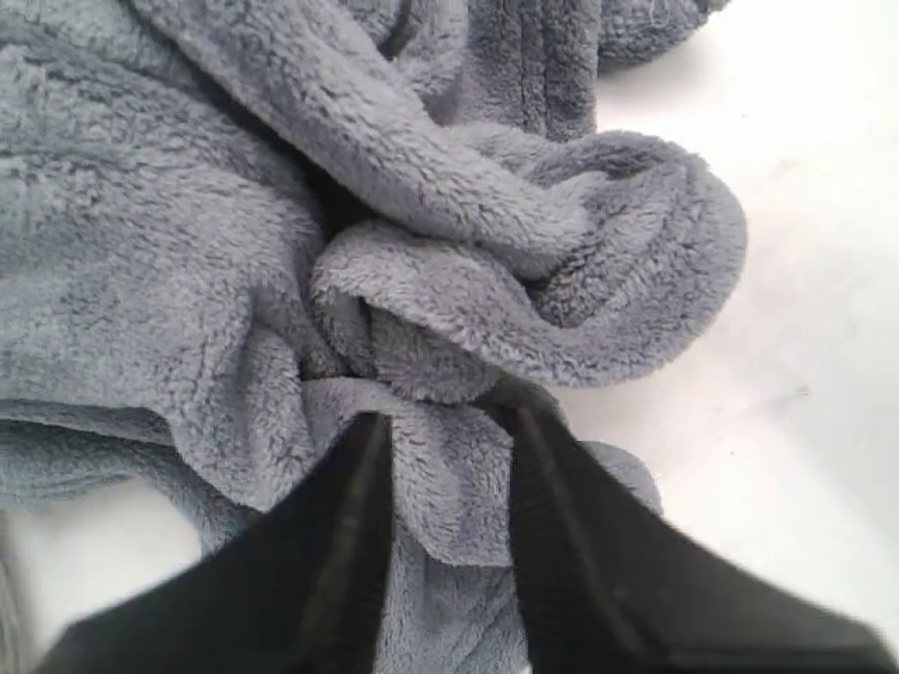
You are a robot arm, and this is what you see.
Report the horizontal and vertical correction that brings the gripper in line with the towel near (422, 212). left 0.7 centimetres, up 4.0 centimetres
From the fingertips, how far forward (along the gripper axis) is the towel near (422, 212)? approximately 3.9 centimetres
